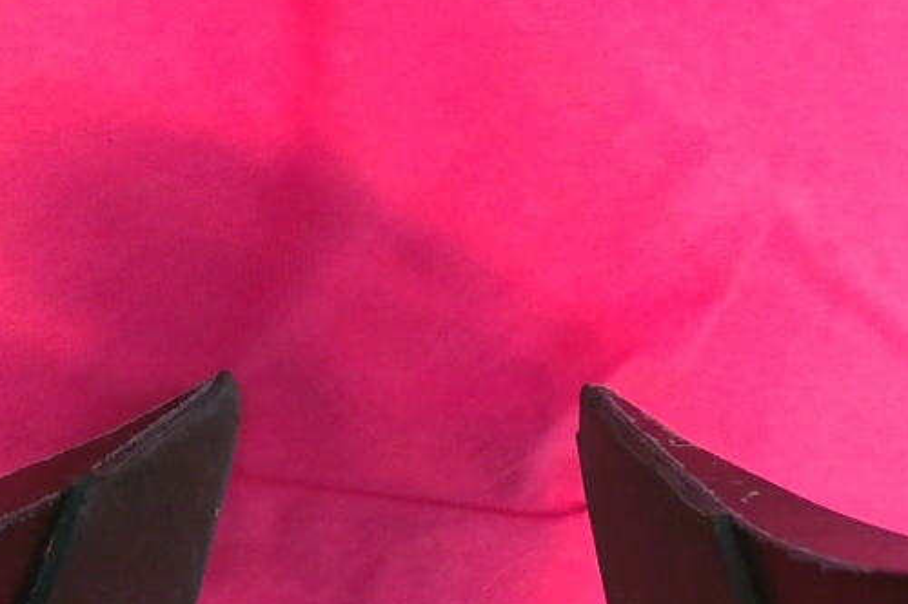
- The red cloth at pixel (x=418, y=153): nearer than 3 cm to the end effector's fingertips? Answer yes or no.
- no
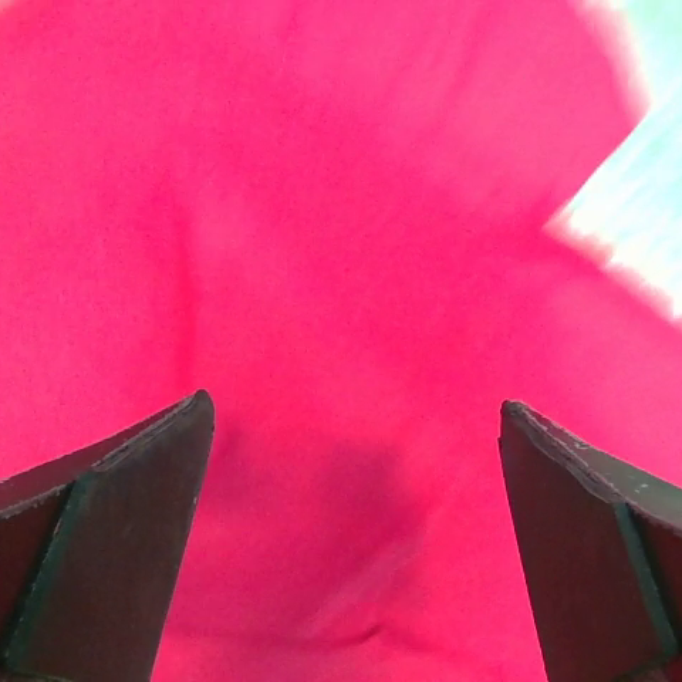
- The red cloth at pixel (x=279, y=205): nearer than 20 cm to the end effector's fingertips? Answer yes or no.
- yes
